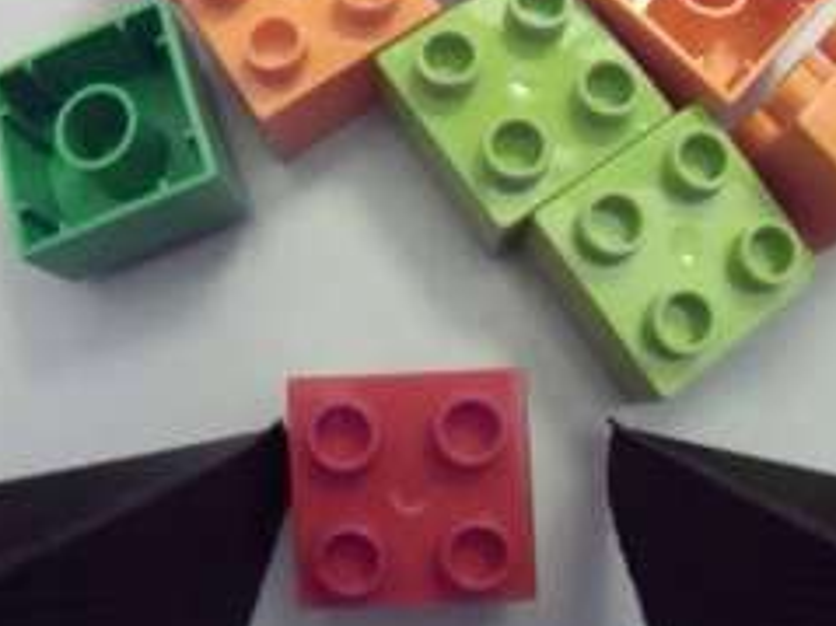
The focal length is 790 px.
**How far should the jaws open to grab the red brick?**
1.2 inches

